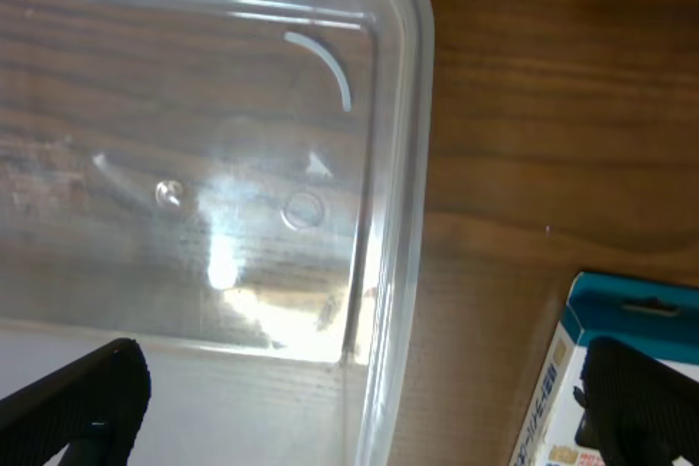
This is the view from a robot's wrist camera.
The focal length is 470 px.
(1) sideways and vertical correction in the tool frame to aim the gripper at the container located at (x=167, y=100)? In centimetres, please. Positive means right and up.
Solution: [-8.0, 3.1]
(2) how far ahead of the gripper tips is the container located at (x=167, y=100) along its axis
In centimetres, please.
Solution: 12.4
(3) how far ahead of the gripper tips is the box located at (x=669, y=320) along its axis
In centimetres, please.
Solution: 9.4
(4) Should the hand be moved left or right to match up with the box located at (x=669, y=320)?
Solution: right
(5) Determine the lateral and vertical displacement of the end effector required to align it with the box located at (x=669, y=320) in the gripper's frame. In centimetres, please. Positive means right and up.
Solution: [13.9, -6.0]
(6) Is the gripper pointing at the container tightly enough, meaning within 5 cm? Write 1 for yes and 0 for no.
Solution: 0
